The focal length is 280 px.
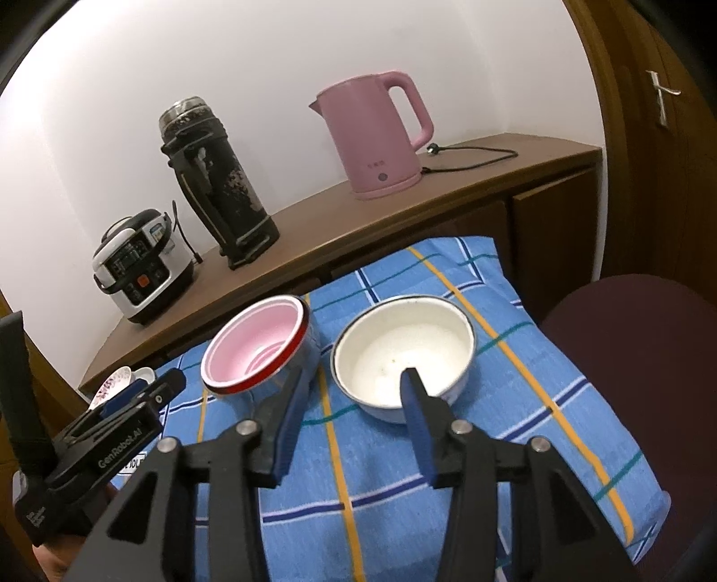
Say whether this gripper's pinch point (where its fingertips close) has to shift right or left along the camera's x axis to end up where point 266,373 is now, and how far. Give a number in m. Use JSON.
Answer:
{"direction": "left", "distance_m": 0.063}

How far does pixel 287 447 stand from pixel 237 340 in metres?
0.23

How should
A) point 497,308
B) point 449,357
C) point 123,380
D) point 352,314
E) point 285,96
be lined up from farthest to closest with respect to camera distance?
point 285,96 → point 123,380 → point 352,314 → point 497,308 → point 449,357

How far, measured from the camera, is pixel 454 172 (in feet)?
1.47

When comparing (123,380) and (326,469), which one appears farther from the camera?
(123,380)

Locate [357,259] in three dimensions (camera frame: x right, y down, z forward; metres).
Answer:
(0.012, -0.070, 0.407)

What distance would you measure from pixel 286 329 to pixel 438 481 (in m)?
0.24

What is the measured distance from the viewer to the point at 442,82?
22.35 inches

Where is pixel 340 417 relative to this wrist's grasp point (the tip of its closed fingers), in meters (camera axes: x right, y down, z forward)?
(-0.009, 0.055, 0.084)

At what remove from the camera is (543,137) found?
514 millimetres

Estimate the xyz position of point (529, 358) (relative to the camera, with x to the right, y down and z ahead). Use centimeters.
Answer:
(14.3, 4.2, 18.1)

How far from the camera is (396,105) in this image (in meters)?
0.60

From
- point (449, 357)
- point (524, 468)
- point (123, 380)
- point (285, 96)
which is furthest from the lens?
point (285, 96)

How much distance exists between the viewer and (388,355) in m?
0.23

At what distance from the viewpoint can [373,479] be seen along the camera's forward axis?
162 mm

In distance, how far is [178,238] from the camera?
50.4 centimetres

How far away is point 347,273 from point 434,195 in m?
0.18

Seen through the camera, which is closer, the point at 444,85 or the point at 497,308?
the point at 497,308

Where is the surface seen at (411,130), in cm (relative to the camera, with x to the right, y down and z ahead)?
(17.4, -49.7, 64.4)

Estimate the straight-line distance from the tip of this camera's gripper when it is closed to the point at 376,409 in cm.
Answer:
4.6

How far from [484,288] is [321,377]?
0.19m

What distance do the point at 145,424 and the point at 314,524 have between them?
128 mm

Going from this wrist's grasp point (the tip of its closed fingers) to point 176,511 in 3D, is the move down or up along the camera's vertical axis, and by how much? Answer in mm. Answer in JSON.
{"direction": "down", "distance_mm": 17}

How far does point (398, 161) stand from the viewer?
0.43 meters

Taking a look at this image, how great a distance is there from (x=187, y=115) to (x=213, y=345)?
1.252 feet

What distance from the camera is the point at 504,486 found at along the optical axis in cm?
12.1

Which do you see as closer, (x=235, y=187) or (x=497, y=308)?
(x=497, y=308)
